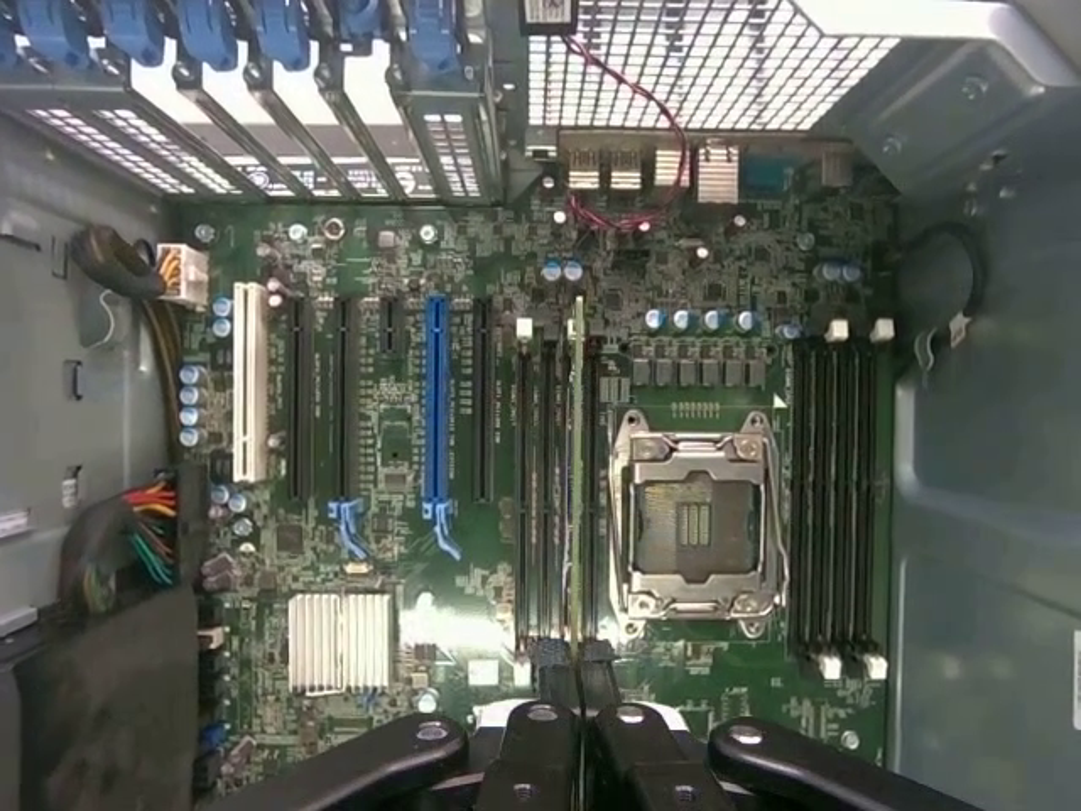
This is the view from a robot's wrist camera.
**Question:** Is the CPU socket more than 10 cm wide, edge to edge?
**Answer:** no

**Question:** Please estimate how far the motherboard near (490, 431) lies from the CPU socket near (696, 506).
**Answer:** 9.8 cm

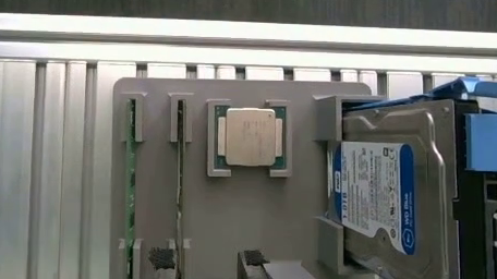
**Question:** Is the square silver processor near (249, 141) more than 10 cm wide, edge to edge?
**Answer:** no

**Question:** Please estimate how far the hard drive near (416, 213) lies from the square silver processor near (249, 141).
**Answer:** 13.0 cm

